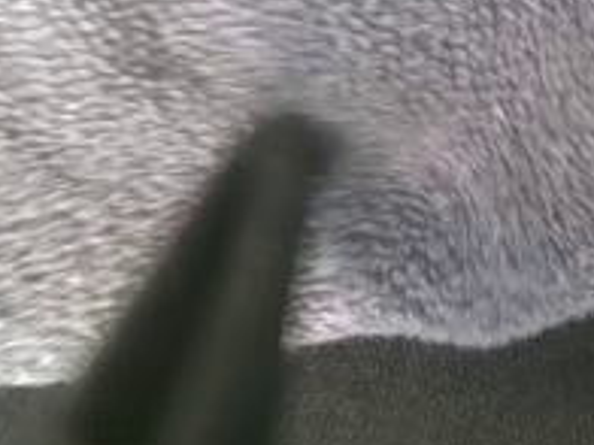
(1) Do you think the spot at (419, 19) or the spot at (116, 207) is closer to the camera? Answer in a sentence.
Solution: In the comparison between the spot at (419, 19) and the spot at (116, 207), the closer to the camera is the spot at (419, 19).
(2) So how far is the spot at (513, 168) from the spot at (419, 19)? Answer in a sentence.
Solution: In the real scene, the spot at (513, 168) and the spot at (419, 19) are separated by 2.3 centimeters, point to point.
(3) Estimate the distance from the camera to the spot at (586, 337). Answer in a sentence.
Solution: Seen from the camera, the spot at (586, 337) lies at a depth of 14.0 centimeters.
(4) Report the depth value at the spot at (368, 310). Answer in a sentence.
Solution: The distance between the camera and the spot at (368, 310) comes out to 14.6 centimeters.
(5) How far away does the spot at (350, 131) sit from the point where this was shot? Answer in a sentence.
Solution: The photo places the spot at (350, 131) at a depth of 13.1 centimeters.
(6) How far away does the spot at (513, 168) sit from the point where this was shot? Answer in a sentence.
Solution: The spot at (513, 168) is at a depth of 12.7 centimeters.
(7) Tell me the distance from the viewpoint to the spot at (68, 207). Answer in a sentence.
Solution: Along the camera's viewing axis, the spot at (68, 207) is 14.3 centimeters out.
